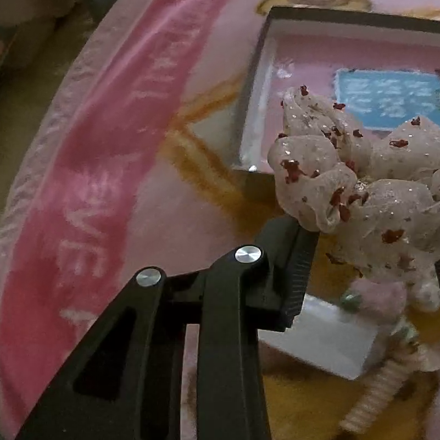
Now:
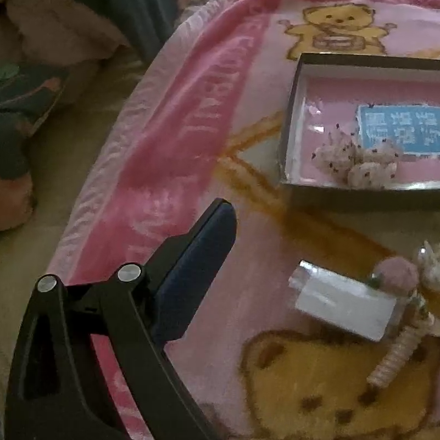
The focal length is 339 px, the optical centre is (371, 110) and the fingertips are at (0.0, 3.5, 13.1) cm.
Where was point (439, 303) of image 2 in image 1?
[430, 327]
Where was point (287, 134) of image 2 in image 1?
[246, 101]
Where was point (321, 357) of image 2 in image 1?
[284, 394]
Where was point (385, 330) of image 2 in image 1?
[362, 367]
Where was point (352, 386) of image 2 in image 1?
[324, 429]
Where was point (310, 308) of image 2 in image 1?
[267, 337]
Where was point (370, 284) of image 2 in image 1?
[344, 306]
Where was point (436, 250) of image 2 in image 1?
[427, 260]
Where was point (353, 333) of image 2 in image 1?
[322, 369]
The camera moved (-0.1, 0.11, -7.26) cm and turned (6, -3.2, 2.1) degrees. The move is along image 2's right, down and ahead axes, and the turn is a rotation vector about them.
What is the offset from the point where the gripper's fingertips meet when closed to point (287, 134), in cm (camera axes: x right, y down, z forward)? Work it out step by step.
Same point in image 1: (246, 101)
Lens distortion: too large to triangulate
Estimated depth ~ 34.4 cm
Right of the camera ~ -8.7 cm
Down from the camera ~ 2.5 cm
Offset = (right, down, depth) - fingertips = (-8.7, 2.5, 34.4) - (0.0, 3.5, 13.1) = (-8.7, -1.0, 21.3) cm
Is that point where the fingertips would close? no
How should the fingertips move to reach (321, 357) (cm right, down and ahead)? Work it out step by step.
Same point in image 1: (284, 394)
Lens distortion: too large to triangulate
Estimated depth ~ 19.8 cm
Right of the camera ~ -3.6 cm
Down from the camera ~ 18.1 cm
Offset = (right, down, depth) - fingertips = (-3.6, 18.1, 19.8) - (0.0, 3.5, 13.1) = (-3.6, 14.6, 6.7) cm
Is that point where the fingertips would close? no
